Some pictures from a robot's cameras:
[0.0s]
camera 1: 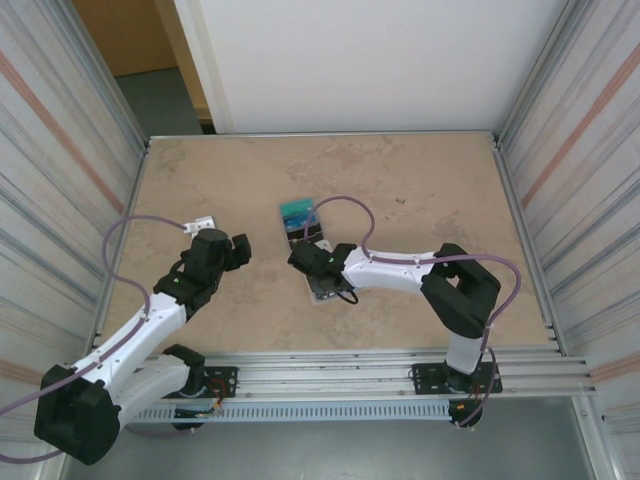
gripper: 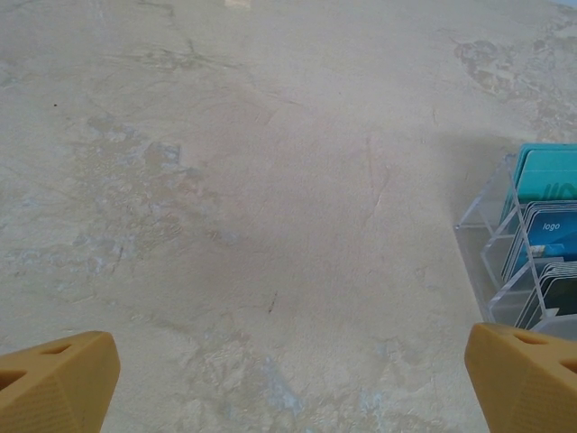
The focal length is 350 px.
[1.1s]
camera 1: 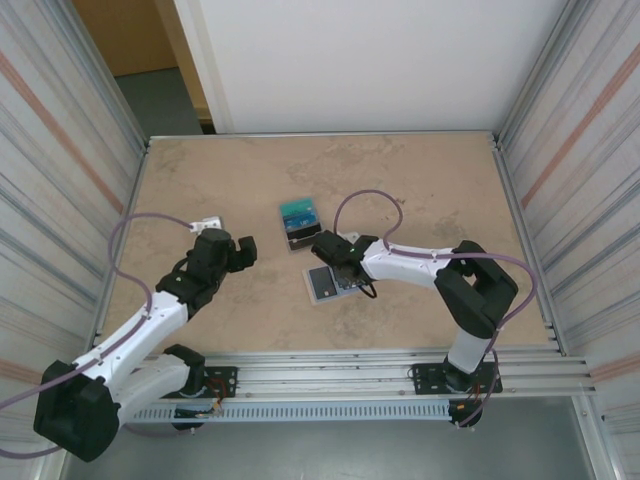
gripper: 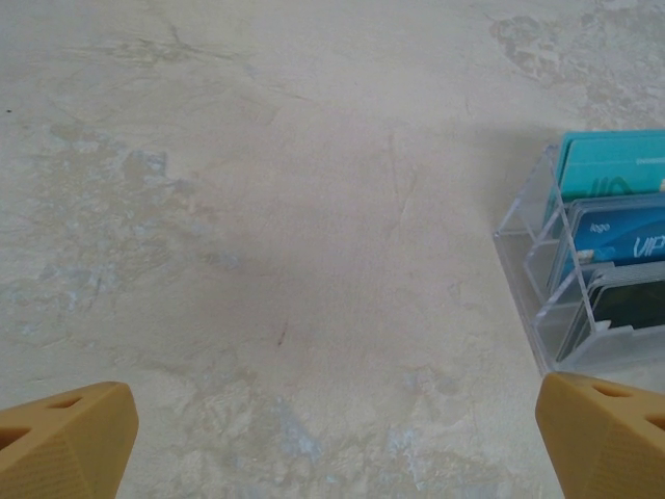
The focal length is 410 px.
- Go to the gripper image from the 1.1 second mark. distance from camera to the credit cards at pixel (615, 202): 21.1 centimeters
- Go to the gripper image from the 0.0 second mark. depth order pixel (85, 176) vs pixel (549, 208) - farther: Pixel (85, 176)
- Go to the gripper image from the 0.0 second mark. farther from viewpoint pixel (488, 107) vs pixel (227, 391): Pixel (488, 107)
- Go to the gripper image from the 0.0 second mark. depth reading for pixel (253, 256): 23.3 centimeters
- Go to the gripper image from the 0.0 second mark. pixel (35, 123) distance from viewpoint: 25.3 centimeters
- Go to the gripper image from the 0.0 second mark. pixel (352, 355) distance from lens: 21.5 centimeters
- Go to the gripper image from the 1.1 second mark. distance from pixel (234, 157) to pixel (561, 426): 22.7 centimeters
